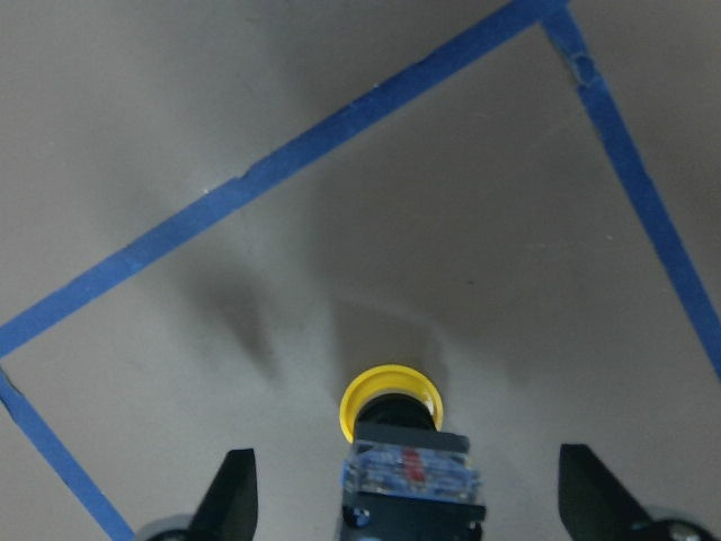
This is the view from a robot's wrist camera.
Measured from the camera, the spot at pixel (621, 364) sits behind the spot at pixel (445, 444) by 4.9 cm.
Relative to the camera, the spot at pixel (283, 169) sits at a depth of 18.4 cm.
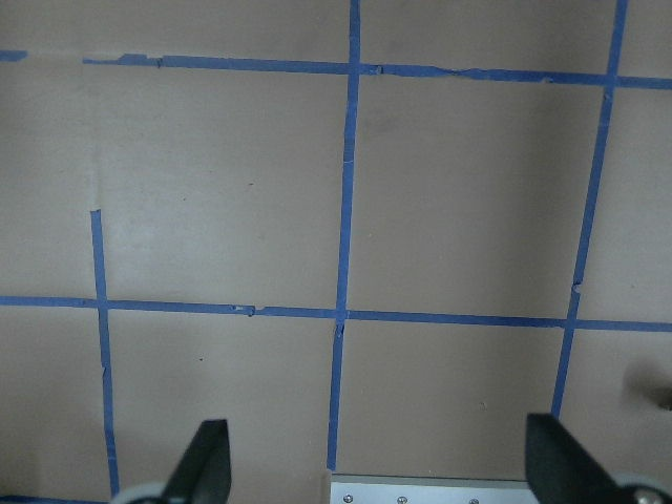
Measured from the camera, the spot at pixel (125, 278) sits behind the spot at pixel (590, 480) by 38.9 cm.
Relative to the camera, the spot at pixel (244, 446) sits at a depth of 54.3 cm.
